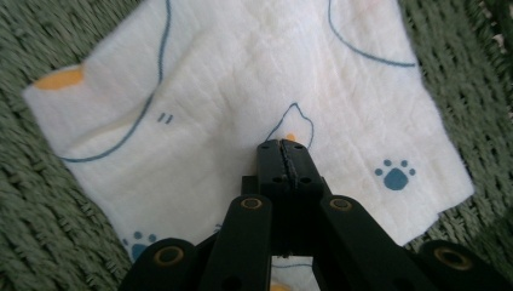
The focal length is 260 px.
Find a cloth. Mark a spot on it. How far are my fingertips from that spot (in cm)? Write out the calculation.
Where the fingertips would meet: pixel (280, 160), depth ~ 11.2 cm
Cloth: pixel (214, 75), depth ~ 10.6 cm
Forward = object depth - fingertip depth = 10.6 - 11.2 = -0.6 cm
Right of the fingertips ~ -2.7 cm
Down from the fingertips ~ -3.5 cm
Total distance = sqrt(forward**2 + right**2 + down**2) = sqrt((-0.6)**2 + (-2.7)**2 + (-3.5)**2) = 4.5 cm
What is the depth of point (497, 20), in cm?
12.9
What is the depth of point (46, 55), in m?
0.11
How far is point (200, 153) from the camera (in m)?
0.11
